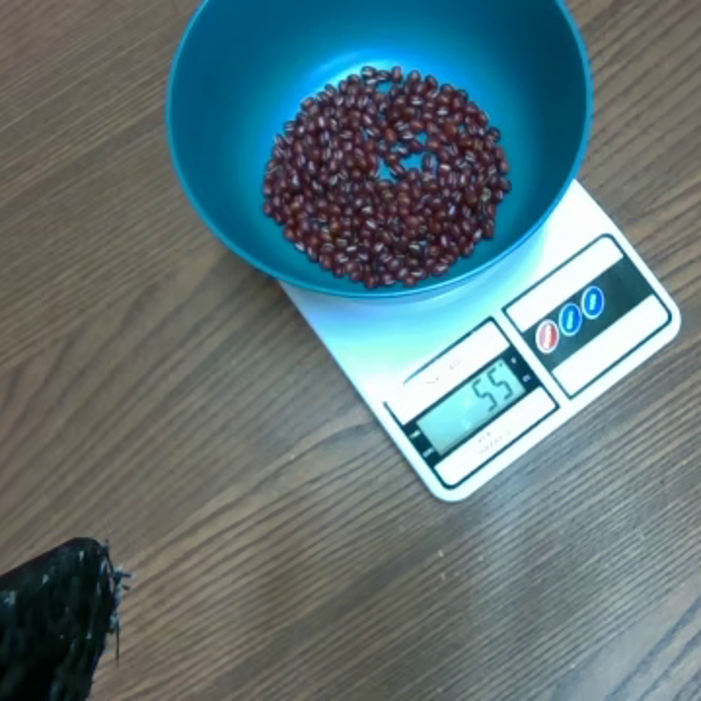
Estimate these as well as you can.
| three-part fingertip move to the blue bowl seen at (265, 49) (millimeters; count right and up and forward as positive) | -71, +69, +249 |
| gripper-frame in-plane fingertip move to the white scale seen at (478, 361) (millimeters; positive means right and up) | +28, -67 |
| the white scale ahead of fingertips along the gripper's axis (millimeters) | 203 |
